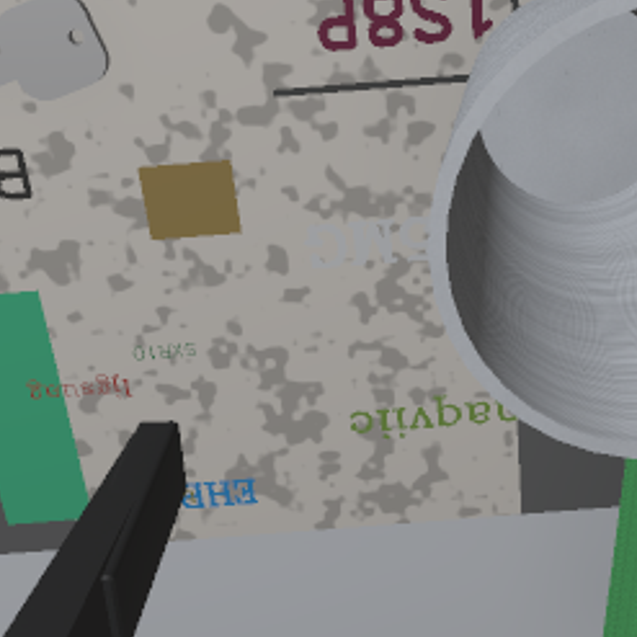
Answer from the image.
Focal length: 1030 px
Straight-line distance, the key located at 37,52 to the spot at 50,496?
Answer:
14 cm
Straight-line distance, the spot at 377,274 to the spot at 568,194?
Answer:
6 cm
How far does the camera sit from the key located at 37,52?
Answer:
27 cm
Does the gap between the lens and the spot at 377,274 exceed 16 cm? Yes or no?
Answer:
yes
Say the depth of the spot at 50,496.
Answer:
33 cm
Which one is more in the foreground, the spot at 568,194 or the spot at 465,215?
Answer:
the spot at 465,215
